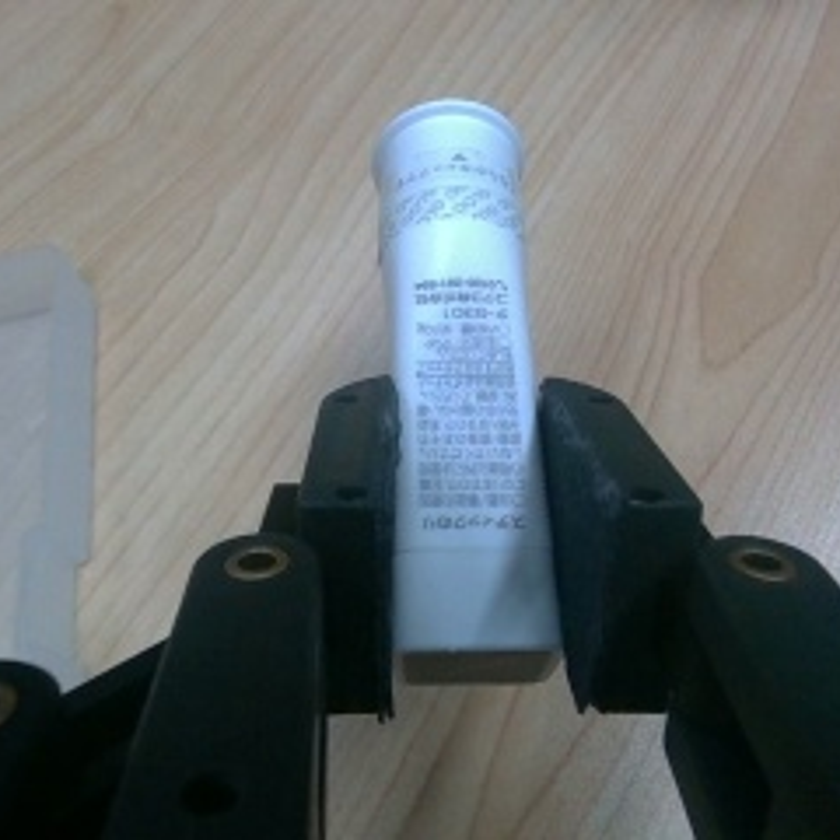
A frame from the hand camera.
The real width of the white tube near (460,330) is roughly 2 centimetres.
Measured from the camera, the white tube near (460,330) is 11 centimetres away.
